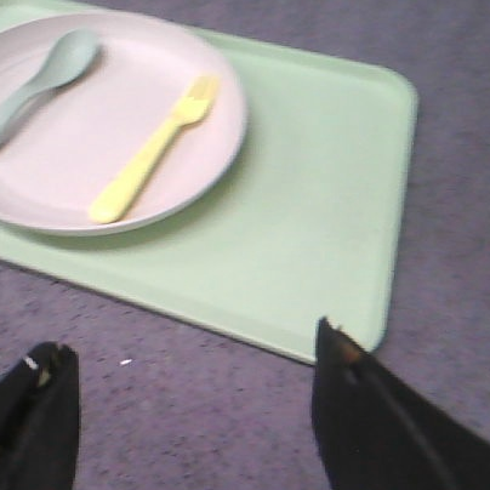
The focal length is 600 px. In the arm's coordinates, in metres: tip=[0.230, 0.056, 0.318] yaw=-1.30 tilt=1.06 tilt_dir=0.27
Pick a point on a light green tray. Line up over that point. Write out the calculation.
Light green tray: at (288, 244)
Spot straight below the gripper: below the picture
Gap right in the picture ≈ 0.062 m
Gap up in the picture ≈ 0.184 m
Picture right, in the arm's axes = (cos(yaw), sin(yaw)) = (cos(-1.30), sin(-1.30)) = (0.267, -0.964)
Picture up, in the arm's axes = (-sin(yaw), cos(yaw)) = (0.964, 0.267)
Move = gap right × picture right + gap up × picture up = 0.062 × (0.267, -0.964) + 0.184 × (0.964, 0.267) = (0.194, -0.011) m
Target = tip + move = (0.230, 0.056) + (0.194, -0.011) = (0.424, 0.045) m
Distance to move = √(0.194² + (-0.011)²) = 0.194 m
Lined up before moving (within 0.02 m)? 0.194 ≥ 0.02, so no
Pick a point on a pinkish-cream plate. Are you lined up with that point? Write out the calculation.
Pinkish-cream plate: at (40, 183)
Spot straight below the gripper: below the picture
Gap right in the picture ≈ -0.103 m
Gap up in the picture ≈ 0.234 m
Picture right, in the arm's axes = (cos(yaw), sin(yaw)) = (cos(-1.30), sin(-1.30)) = (0.267, -0.964)
Picture up, in the arm's axes = (-sin(yaw), cos(yaw)) = (0.964, 0.267)
Move = gap right × picture right + gap up × picture up = -0.103 × (0.267, -0.964) + 0.234 × (0.964, 0.267) = (0.198, 0.162) m
Target = tip + move = (0.230, 0.056) + (0.198, 0.162) = (0.428, 0.218) m
Distance to move = √(0.198² + 0.162²) = 0.256 m
Lined up (within 0.02 m)? 0.256 ≥ 0.02, so no
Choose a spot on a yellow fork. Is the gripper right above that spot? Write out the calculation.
Yellow fork: at (118, 195)
Spot straight below the gripper: below the picture
Gap right in the picture ≈ -0.048 m
Gap up in the picture ≈ 0.216 m
Picture right, in the arm's axes = (cos(yaw), sin(yaw)) = (cos(-1.30), sin(-1.30)) = (0.267, -0.964)
Picture up, in the arm's axes = (-sin(yaw), cos(yaw)) = (0.964, 0.267)
Move = gap right × picture right + gap up × picture up = -0.048 × (0.267, -0.964) + 0.216 × (0.964, 0.267) = (0.195, 0.104) m
Target = tip + move = (0.230, 0.056) + (0.195, 0.104) = (0.425, 0.160) m
Distance to move = √(0.195² + 0.104²) = 0.221 m
Lined up (within 0.02 m)? 0.221 ≥ 0.02, so no
